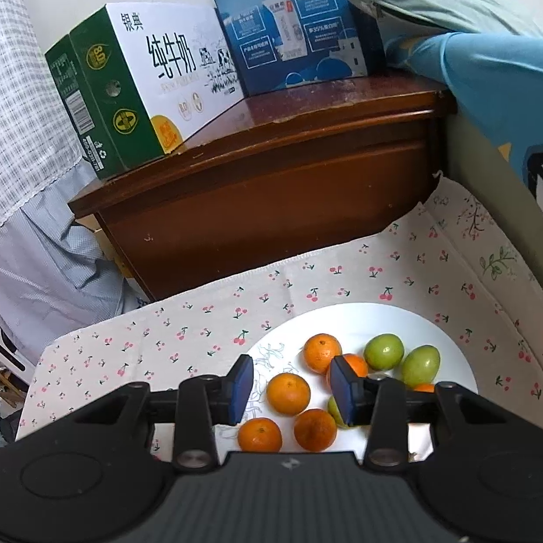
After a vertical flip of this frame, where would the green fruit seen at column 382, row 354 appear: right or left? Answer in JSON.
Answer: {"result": "right"}
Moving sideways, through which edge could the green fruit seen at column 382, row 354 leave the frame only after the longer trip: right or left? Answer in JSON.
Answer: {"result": "left"}
